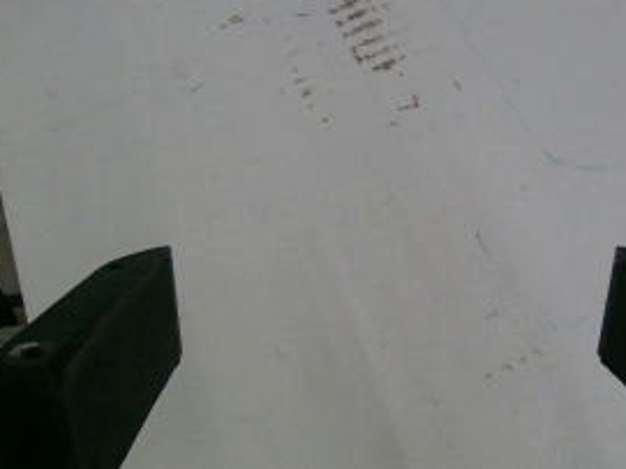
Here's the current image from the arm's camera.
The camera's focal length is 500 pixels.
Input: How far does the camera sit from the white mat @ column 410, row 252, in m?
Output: 0.273
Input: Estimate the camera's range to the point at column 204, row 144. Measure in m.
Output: 0.301
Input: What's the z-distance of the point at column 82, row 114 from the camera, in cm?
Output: 31.0
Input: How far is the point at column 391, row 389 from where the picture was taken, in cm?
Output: 24.7
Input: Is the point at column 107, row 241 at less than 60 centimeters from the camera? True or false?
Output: true
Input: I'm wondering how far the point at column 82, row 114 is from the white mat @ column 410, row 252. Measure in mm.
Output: 212
